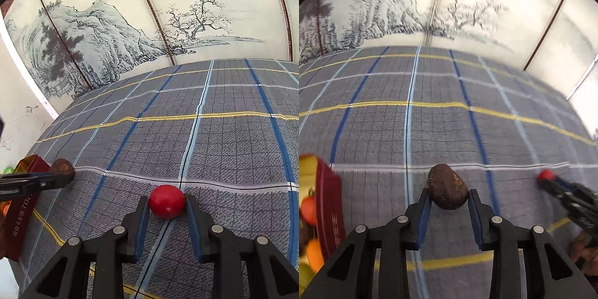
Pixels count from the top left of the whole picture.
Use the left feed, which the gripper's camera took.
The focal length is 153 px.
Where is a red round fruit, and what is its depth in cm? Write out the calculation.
Location: (167, 201)
Endpoints: (166, 184), (166, 219)
Size in pixels = 219 - 184 = 35 px
Physical size ≈ 2.7 cm
Distance from the camera = focal length · physical size / size in pixels = 153 · 2.7 / 35 = 11.8 cm
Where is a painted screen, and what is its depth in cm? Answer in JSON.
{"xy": [118, 43], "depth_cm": 49.8}
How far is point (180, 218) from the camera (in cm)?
12.3
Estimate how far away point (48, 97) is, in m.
0.807
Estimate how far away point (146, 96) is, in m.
0.315
